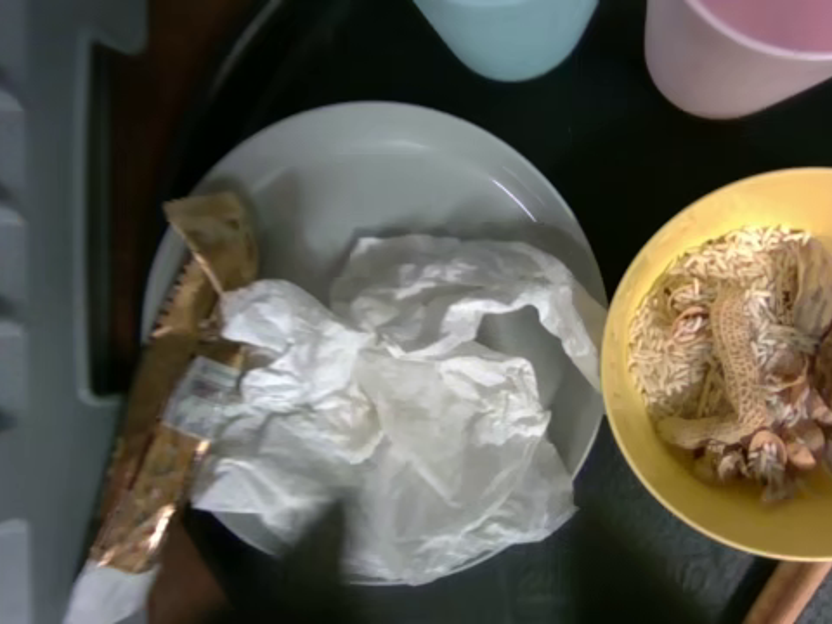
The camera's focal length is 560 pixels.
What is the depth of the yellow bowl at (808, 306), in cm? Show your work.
Real size ≈ 11.8 cm
Endpoints: (808, 169), (808, 559)
Size in the image = 559 - 169 = 390 px
Distance from the camera = focal length * real size / size in the image = 560 * 11.8 / 390 = 16.9 cm
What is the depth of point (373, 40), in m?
0.236
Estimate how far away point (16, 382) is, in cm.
20.0
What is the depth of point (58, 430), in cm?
21.5
